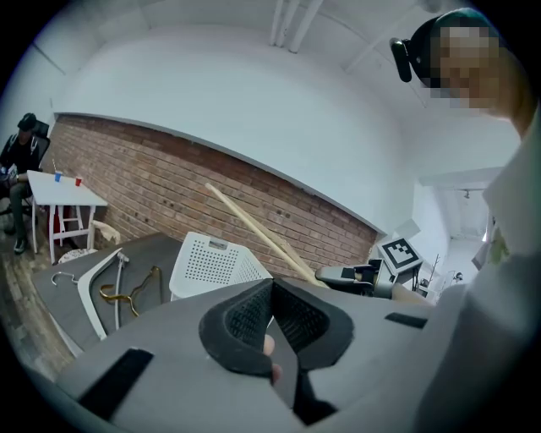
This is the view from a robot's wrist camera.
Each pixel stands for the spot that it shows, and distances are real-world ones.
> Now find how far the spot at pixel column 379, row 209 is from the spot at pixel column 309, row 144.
34.6 inches
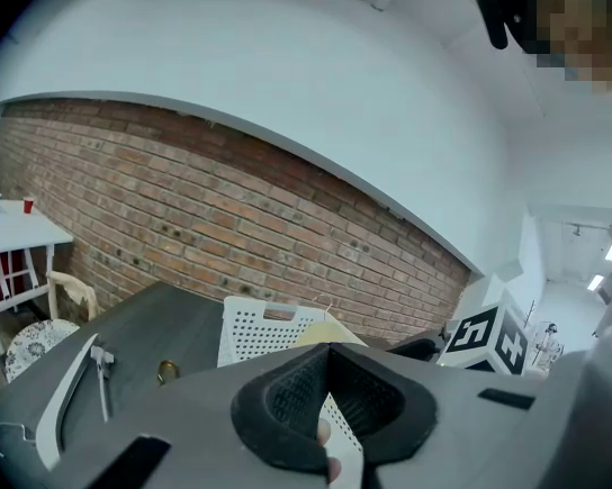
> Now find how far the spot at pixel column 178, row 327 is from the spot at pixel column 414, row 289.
45.1 inches
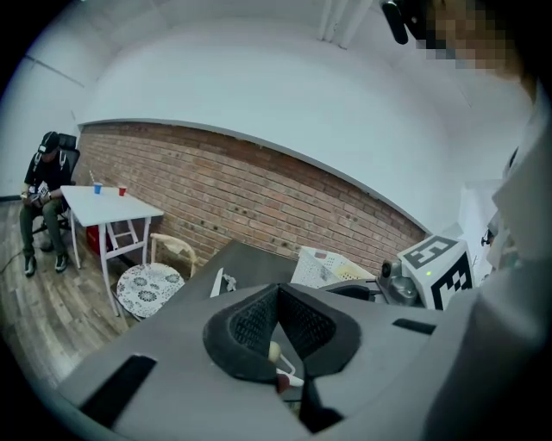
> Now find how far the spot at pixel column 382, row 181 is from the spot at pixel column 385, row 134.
14.9 inches
